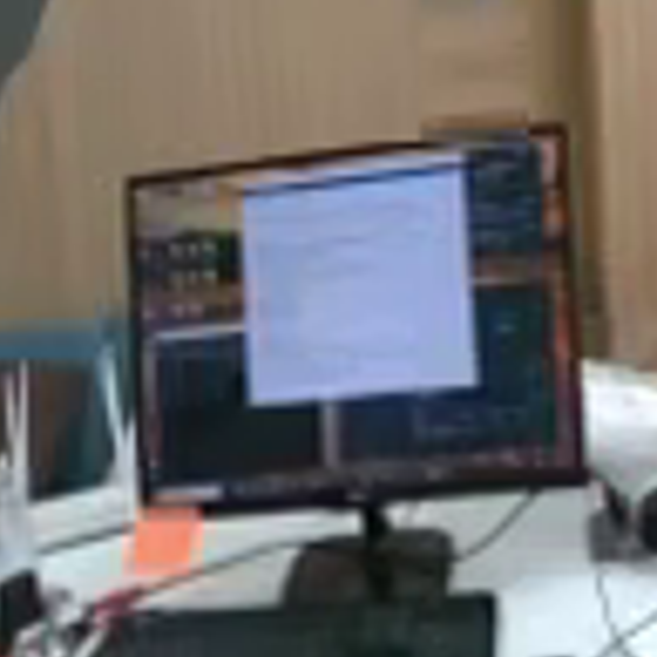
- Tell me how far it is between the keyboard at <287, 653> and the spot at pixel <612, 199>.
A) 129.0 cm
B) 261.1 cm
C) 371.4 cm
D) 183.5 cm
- D)
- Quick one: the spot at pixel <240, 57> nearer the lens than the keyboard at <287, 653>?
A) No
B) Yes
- A)
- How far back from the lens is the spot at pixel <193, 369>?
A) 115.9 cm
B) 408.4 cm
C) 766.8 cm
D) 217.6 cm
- A)
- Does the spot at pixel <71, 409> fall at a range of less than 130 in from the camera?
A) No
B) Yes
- B)
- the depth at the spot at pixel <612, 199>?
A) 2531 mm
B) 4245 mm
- A)
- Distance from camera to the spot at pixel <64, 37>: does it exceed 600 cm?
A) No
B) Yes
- A)
